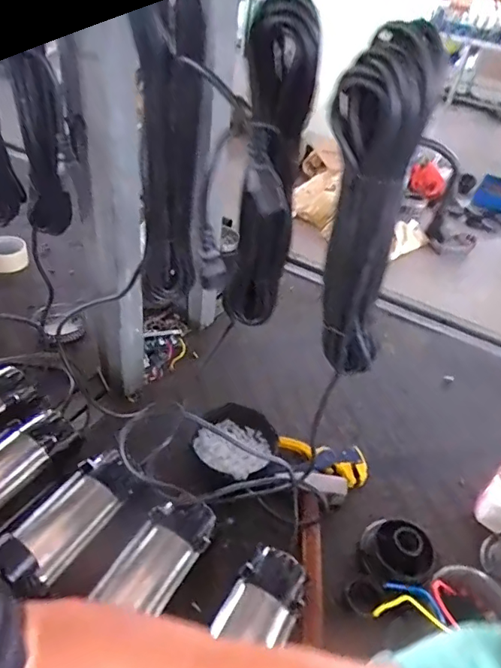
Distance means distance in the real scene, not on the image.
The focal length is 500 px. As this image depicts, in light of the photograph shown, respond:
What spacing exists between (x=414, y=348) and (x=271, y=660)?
848mm

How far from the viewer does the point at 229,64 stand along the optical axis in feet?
2.535

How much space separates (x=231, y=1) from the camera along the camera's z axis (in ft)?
2.315

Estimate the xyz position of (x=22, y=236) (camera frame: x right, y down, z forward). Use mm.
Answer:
(-521, -223, 1132)

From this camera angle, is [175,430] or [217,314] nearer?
[175,430]

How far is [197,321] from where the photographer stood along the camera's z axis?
3.528ft

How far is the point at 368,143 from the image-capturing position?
39.5 cm

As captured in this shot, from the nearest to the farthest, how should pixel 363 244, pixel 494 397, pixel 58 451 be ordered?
pixel 363 244 → pixel 58 451 → pixel 494 397

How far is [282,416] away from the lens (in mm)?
914

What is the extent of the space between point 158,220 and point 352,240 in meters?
0.243

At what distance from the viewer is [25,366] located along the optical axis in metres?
0.910

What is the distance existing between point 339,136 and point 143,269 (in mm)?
320

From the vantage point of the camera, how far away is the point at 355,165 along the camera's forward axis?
41.8 centimetres

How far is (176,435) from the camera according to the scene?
2.612 feet

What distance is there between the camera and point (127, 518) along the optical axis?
25.87 inches

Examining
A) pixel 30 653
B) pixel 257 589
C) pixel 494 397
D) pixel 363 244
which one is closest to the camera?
pixel 30 653

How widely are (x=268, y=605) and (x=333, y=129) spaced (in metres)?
0.530

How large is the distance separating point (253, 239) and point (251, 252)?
0.059 feet

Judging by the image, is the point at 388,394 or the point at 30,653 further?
the point at 388,394

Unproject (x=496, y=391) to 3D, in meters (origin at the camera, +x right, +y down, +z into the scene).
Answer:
(0.513, 0.120, 1.034)

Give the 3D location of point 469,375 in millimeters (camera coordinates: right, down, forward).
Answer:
(461, 87, 1048)

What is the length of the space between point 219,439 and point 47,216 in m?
0.425

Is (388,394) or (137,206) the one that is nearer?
(137,206)
